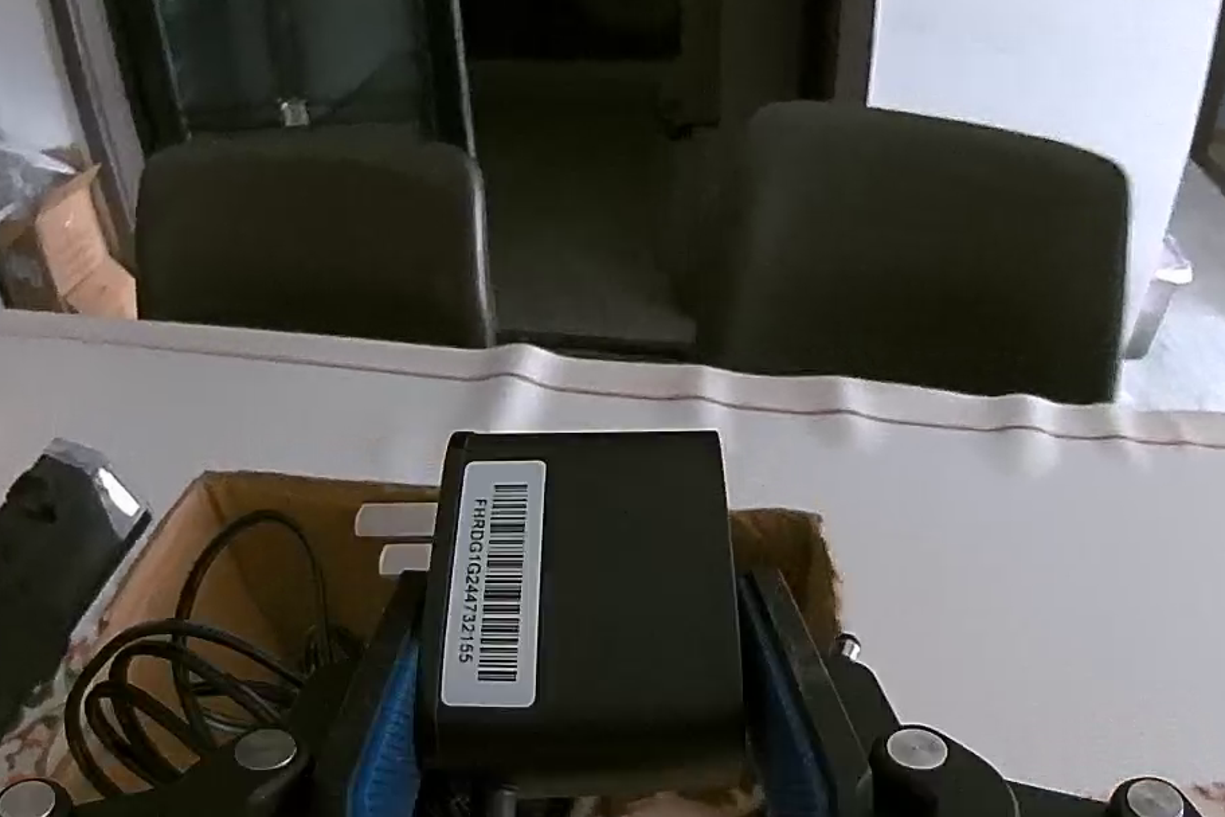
Operator: Would a 0.06 meters gap between the fingers be too small for the black power adapter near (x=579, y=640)?
Robot: No
Operator: Keeping the black power adapter where it is, which way must the box near (x=258, y=591) be moved to reach it, right or left?
Robot: Right
Operator: If the black power adapter were pushed to the box near (x=258, y=591), would it move closer to the viewer or farther from the viewer?
Robot: Farther
